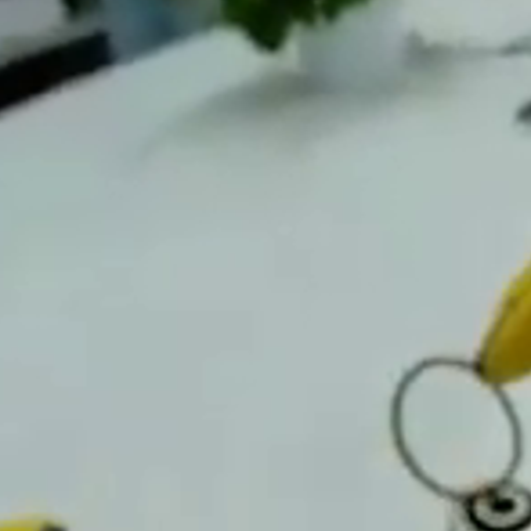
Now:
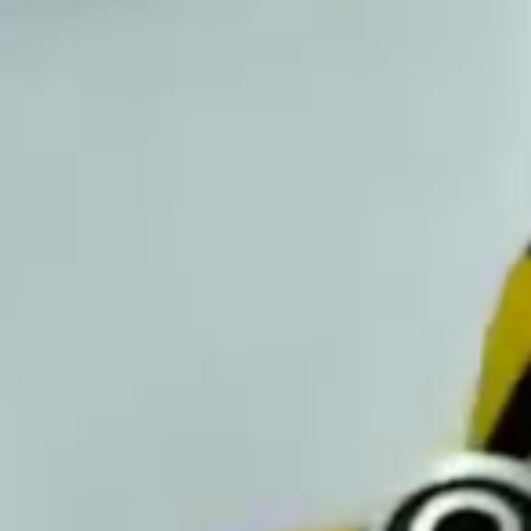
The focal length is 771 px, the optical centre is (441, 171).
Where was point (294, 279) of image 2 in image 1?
[422, 389]
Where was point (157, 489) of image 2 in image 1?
[344, 491]
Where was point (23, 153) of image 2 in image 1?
[229, 291]
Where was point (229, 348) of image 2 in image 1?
[384, 423]
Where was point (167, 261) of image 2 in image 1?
[344, 373]
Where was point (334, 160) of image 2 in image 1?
[447, 318]
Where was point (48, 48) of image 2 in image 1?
[229, 206]
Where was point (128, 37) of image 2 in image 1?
[294, 206]
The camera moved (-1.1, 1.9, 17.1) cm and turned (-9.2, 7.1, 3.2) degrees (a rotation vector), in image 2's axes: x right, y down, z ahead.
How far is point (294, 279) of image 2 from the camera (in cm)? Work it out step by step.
Same point in image 1: (422, 389)
Lens distortion: too large to triangulate
Depth by eye ~ 22.4 cm
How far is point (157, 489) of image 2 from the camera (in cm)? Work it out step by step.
Same point in image 1: (344, 491)
Lens distortion: too large to triangulate
Depth by eye ~ 16.0 cm
